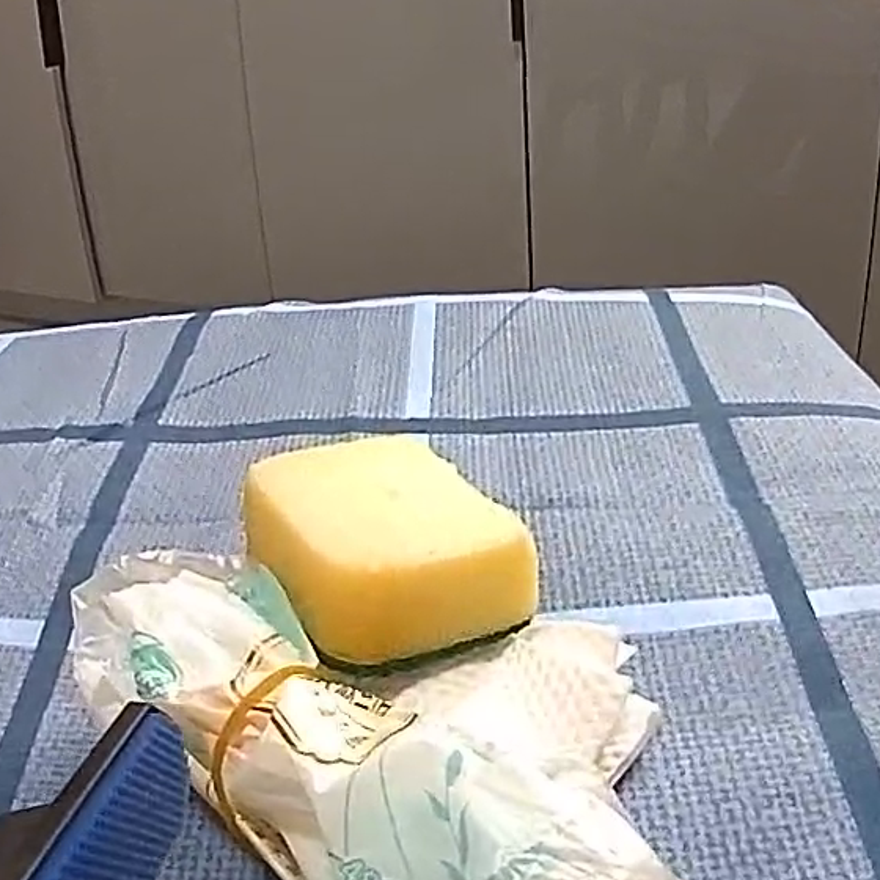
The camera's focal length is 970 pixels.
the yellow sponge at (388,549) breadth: 6 centimetres
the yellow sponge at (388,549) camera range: 21 centimetres
